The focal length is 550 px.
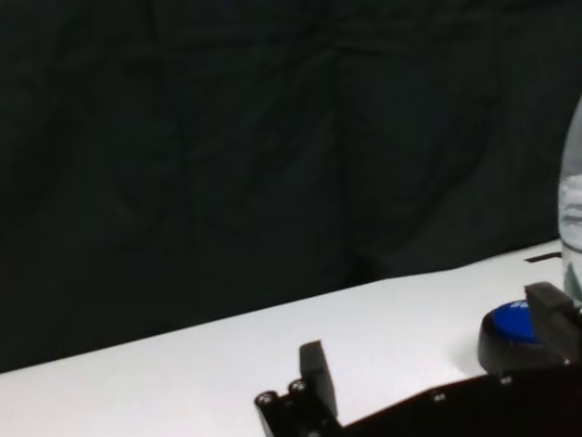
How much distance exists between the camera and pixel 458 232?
618mm

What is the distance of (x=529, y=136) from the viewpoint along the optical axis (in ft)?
2.022

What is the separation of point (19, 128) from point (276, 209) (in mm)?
240

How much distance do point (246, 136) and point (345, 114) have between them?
0.371ft

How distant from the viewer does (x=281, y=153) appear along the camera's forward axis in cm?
55.5

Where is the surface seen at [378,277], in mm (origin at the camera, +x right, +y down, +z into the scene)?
(99, 67, 629)

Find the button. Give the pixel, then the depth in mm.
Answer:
[515,331], 374 mm

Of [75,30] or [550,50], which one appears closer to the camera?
[75,30]

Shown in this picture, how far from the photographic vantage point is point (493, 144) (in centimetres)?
60.9

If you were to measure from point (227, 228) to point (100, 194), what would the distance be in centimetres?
12.1

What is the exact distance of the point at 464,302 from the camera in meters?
0.523

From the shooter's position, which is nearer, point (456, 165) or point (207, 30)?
point (207, 30)

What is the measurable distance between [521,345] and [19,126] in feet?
1.391

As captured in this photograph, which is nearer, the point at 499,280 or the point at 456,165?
the point at 499,280

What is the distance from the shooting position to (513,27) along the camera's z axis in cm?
59.1

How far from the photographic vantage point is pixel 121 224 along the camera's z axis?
0.517m

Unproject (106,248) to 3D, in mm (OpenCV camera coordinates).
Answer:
(-170, 27, 518)

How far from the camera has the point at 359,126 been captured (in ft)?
1.915
